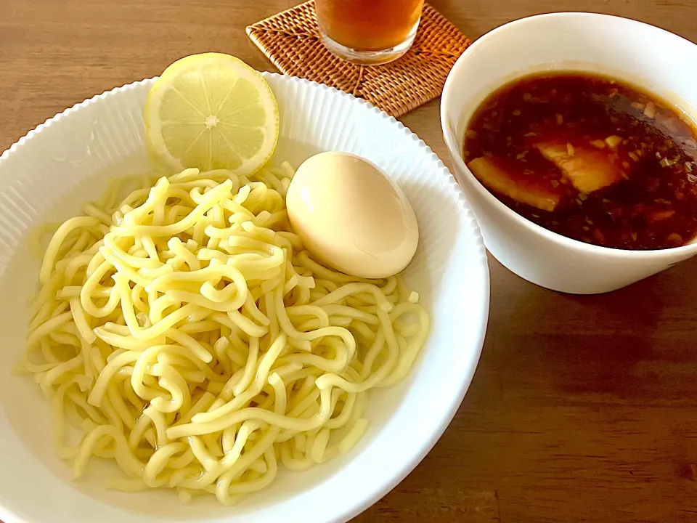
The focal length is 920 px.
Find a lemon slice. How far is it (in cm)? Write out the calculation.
Location: (211, 115)
Opposite edges: (146, 104), (276, 126)
Size in the image = √((276 - 146)² + (126 - 104)²) = 132 px
True size ≈ 5.4 cm
Distance from the camera = focal length · true size / size in the image = 920 · 5.4 / 132 = 37.6 cm
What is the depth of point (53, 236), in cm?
35.9
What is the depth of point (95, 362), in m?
0.335
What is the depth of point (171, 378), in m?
0.325
